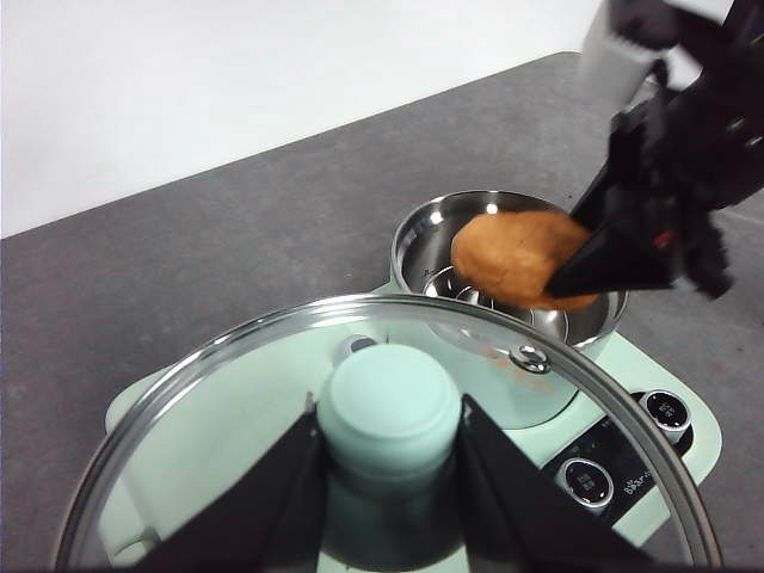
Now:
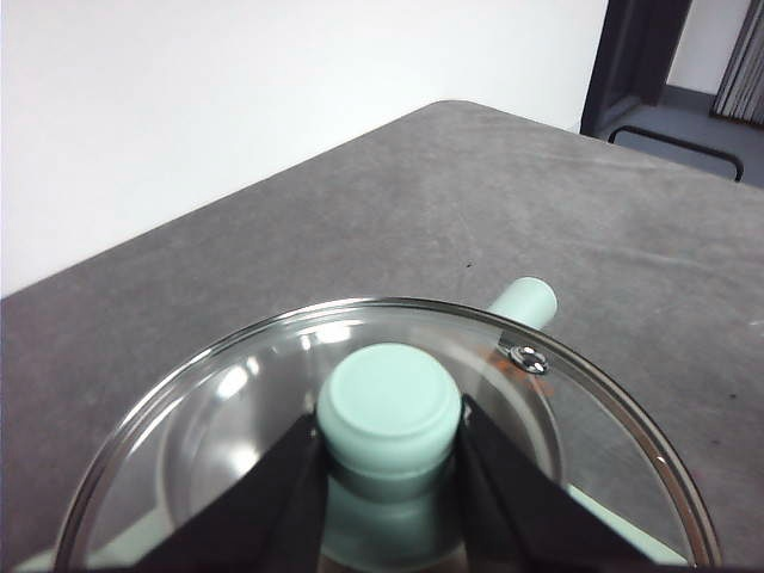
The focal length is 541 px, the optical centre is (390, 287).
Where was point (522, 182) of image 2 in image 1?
hidden
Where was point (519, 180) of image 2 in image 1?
hidden
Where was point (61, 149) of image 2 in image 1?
[274, 60]
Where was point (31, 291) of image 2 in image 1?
[237, 167]
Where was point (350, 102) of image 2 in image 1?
[486, 44]
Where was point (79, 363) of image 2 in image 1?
[277, 221]
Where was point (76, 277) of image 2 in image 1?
[268, 161]
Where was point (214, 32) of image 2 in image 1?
out of view
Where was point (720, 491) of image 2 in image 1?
[736, 379]
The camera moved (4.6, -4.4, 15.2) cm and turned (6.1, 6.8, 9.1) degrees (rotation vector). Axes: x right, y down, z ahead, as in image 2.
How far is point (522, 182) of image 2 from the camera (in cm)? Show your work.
In image 1: hidden, so can't triangulate
Depth by eye ~ 67.6 cm
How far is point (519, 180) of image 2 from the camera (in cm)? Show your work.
In image 1: hidden, so can't triangulate
Depth by eye ~ 67.9 cm
